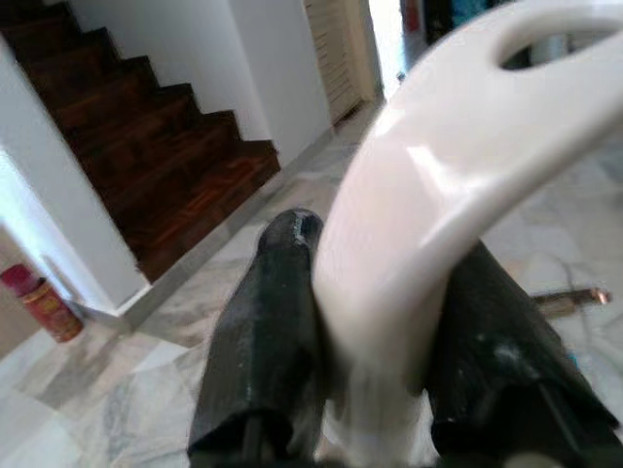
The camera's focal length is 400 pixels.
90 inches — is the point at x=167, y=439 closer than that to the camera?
yes
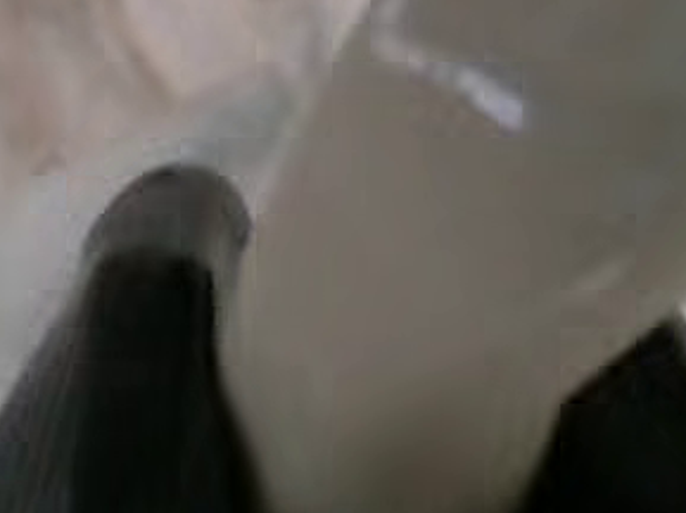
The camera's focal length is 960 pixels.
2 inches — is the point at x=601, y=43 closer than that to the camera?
no
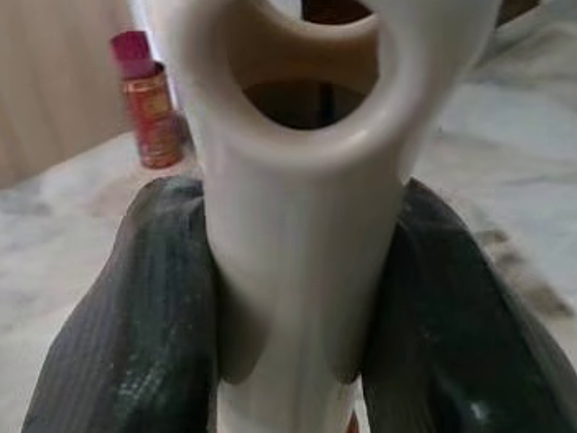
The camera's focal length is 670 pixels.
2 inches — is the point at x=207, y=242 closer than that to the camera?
no
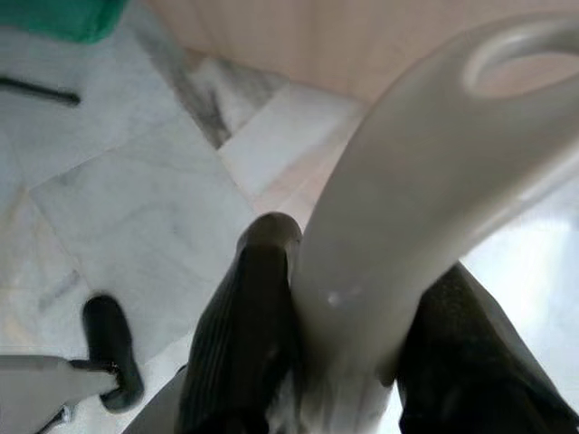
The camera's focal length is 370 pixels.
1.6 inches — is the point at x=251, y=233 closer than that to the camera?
no
